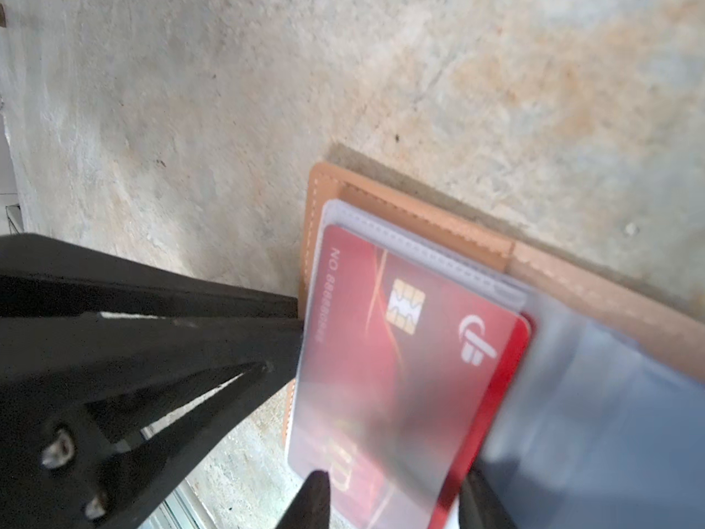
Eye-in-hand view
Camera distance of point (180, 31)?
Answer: 15.6 cm
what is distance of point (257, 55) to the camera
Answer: 12.5 cm
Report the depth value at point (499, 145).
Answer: 7.6 cm
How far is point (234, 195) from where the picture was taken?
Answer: 15.0 cm
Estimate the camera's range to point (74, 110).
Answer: 26.4 cm
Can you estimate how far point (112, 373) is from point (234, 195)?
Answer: 8.0 cm
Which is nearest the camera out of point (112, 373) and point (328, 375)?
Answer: point (112, 373)
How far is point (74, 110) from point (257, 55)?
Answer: 20.6 cm
